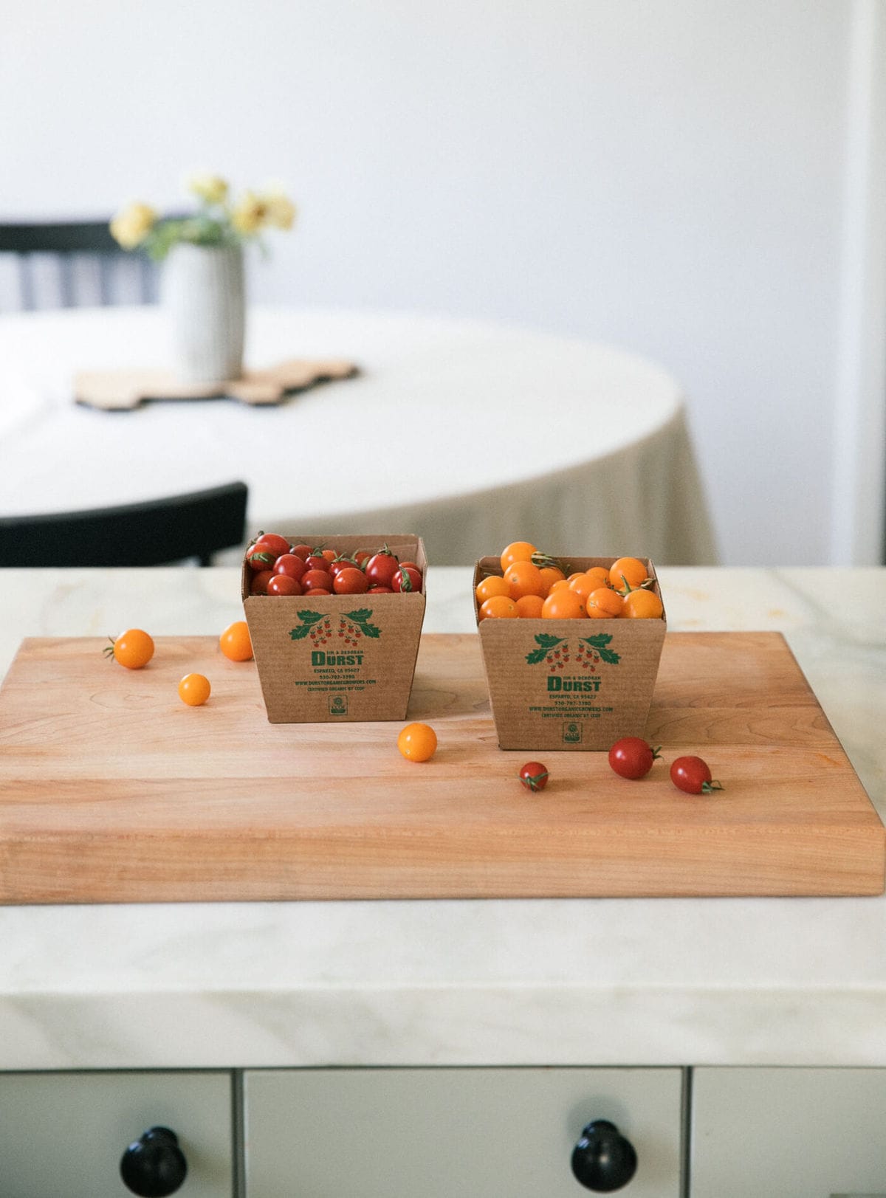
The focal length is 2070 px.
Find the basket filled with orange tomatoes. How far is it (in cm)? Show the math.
Pixel: (567, 647)
Edge pixels: (551, 556), (586, 748)
Size in the image = sqrt((586 - 551)^2 + (748 - 556)^2) = 195 px
Real size ≈ 12.6 cm
Distance = focal length * real size / size in the image = 2070 * 12.6 / 195 = 133.8 cm
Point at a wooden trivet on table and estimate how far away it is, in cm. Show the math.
Pixel: (238, 390)
Edge pixels: (74, 392), (357, 373)
Size in the image = sqrt((357 - 74)^2 + (392 - 373)^2) = 284 px
Real size ≈ 31.5 cm
Distance = focal length * real size / size in the image = 2070 * 31.5 / 284 = 229.6 cm
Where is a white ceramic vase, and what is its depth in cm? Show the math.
Pixel: (205, 311)
Edge pixels: (203, 246), (209, 382)
Size in the image = sqrt((209 - 203)^2 + (382 - 246)^2) = 136 px
Real size ≈ 15.1 cm
Distance = focal length * real size / size in the image = 2070 * 15.1 / 136 = 229.8 cm
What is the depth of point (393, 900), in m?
1.298
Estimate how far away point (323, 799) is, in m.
1.310
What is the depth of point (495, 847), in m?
1.291
